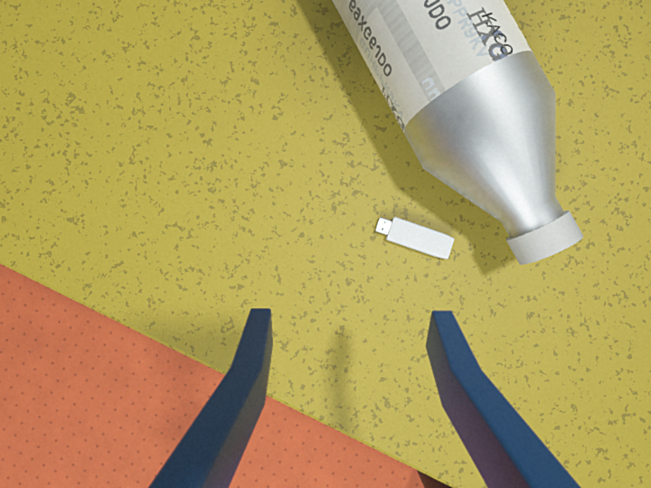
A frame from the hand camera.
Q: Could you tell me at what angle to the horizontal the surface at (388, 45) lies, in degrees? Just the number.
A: 57
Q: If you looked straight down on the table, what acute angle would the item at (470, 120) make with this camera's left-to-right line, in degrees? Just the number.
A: 63
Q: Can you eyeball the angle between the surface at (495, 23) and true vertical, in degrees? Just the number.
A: 69
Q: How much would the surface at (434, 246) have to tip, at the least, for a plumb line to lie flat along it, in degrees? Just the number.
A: 90
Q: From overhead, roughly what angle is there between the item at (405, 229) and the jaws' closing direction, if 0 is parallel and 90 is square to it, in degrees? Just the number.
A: 18
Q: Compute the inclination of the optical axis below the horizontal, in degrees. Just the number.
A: 86
